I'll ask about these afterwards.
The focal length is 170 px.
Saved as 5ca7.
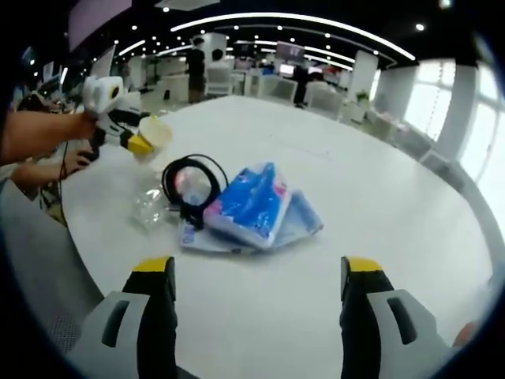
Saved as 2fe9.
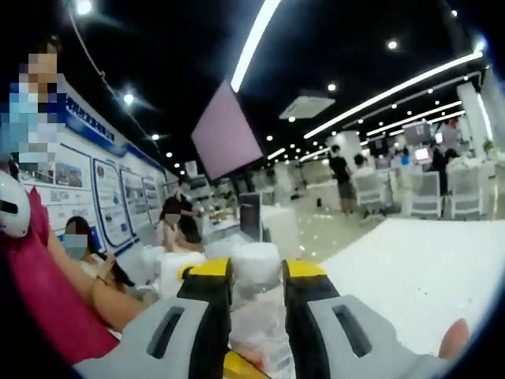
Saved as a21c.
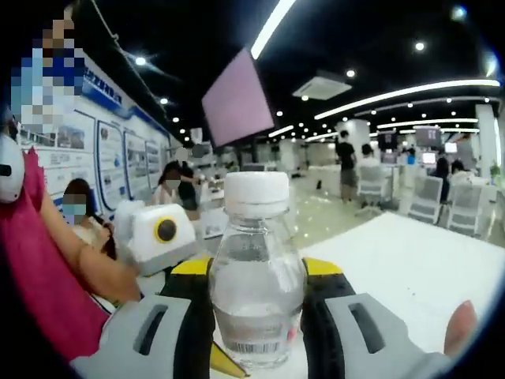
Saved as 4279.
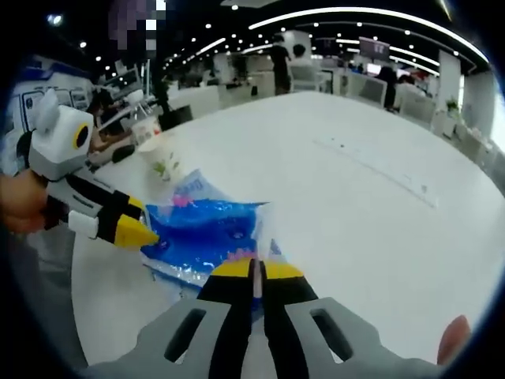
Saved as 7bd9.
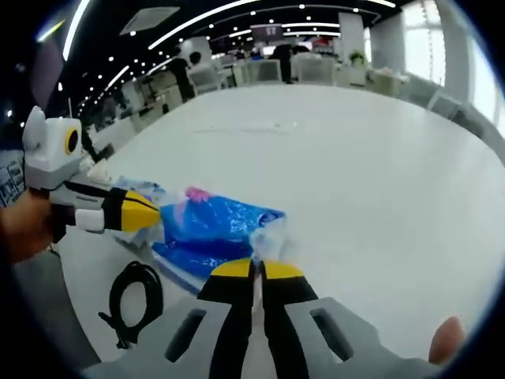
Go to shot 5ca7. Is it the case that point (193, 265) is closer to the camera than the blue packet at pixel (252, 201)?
yes
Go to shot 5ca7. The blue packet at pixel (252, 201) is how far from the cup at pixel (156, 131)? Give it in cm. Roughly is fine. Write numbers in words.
twenty-two centimetres
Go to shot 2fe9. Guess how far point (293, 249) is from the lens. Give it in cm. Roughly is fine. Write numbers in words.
two hundred fifteen centimetres
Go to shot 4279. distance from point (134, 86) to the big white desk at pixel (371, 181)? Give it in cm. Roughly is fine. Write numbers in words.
five hundred sixty centimetres
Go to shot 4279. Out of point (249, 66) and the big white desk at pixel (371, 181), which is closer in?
the big white desk at pixel (371, 181)
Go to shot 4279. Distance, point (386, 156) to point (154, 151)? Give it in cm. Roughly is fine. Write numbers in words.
forty-four centimetres
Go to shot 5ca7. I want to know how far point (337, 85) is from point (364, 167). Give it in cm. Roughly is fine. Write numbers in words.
five hundred thirty-eight centimetres
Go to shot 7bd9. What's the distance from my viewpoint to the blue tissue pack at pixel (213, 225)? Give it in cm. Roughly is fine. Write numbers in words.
fifteen centimetres
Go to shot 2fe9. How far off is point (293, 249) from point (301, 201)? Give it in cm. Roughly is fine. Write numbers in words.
three hundred sixty-eight centimetres
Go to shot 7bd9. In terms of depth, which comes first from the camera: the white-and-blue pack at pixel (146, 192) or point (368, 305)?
point (368, 305)
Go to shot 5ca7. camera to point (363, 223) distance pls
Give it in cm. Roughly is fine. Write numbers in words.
twenty-eight centimetres
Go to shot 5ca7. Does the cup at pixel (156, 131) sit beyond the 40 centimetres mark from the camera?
no
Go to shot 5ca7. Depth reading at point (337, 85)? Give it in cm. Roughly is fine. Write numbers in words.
four hundred twenty centimetres
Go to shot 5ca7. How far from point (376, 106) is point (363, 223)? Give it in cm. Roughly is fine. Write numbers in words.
five hundred seventy-four centimetres
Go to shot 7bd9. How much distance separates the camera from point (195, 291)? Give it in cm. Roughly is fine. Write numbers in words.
fourteen centimetres
